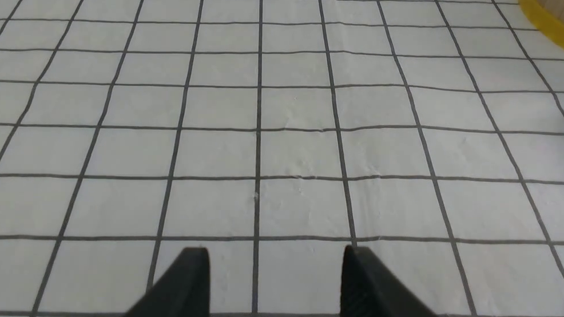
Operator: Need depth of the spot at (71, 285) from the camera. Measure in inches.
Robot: 9.7
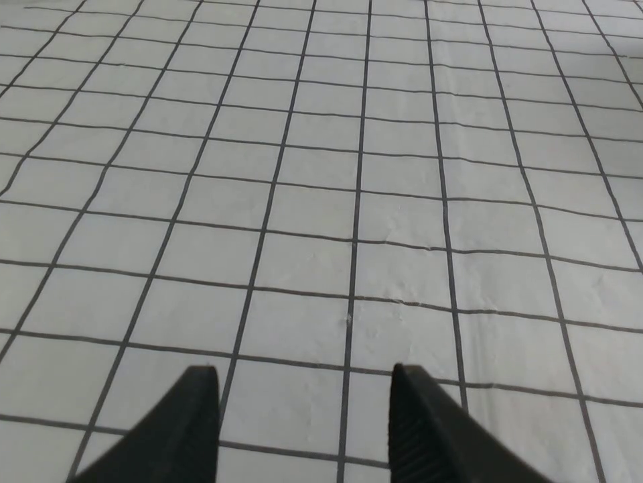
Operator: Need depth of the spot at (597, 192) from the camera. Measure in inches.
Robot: 14.5
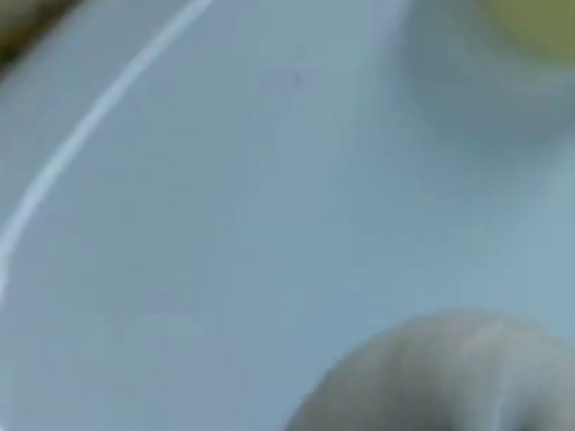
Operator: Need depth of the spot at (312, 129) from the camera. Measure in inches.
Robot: 11.7
